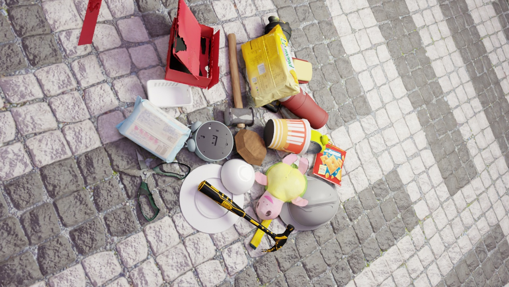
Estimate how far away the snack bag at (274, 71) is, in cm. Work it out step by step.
Edges: (261, 36), (278, 100)
Physical size across the line of sight ≈ 21.5 cm
Size in pixels = √((278 - 261)² + (100 - 36)²) = 66 px
Focal length ≈ 360 px
Distance = focal length · physical size / size in pixels = 360 · 21.5 / 66 = 117.3 cm
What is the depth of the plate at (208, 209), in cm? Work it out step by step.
Edges: (211, 163), (211, 233)
Physical size across the line of sight ≈ 21.0 cm
Size in pixels = 233 - 163 = 70 px
Distance = focal length · physical size / size in pixels = 360 · 21.0 / 70 = 108.0 cm
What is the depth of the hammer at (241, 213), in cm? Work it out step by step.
Edges: (197, 189), (288, 236)
Physical size across the line of sight ≈ 30.7 cm
Size in pixels = √((288 - 197)² + (236 - 189)²) = 102 px
Distance = focal length · physical size / size in pixels = 360 · 30.7 / 102 = 108.4 cm
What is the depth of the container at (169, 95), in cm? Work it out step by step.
Edges: (147, 93), (191, 93)
Physical size across the line of sight ≈ 13.2 cm
Size in pixels = 191 - 147 = 44 px
Distance = focal length · physical size / size in pixels = 360 · 13.2 / 44 = 108.0 cm
